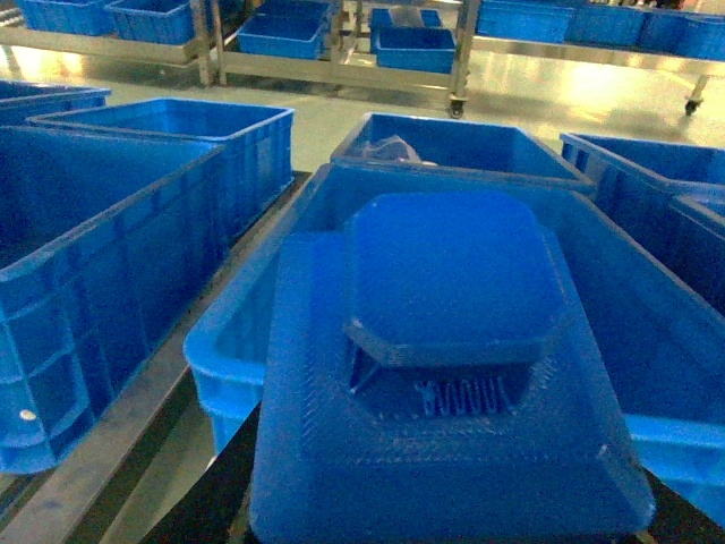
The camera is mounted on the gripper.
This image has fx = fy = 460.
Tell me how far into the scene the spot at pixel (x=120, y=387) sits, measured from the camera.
Roughly 15.8 inches.

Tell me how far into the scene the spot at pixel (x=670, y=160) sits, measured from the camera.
Roughly 38.9 inches.

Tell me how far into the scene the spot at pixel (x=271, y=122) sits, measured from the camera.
Roughly 33.7 inches.

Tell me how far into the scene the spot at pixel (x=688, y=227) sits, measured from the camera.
Roughly 21.9 inches.

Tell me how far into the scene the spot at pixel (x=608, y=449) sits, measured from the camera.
Roughly 2.4 inches.

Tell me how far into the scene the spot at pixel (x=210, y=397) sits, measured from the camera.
Roughly 8.8 inches.

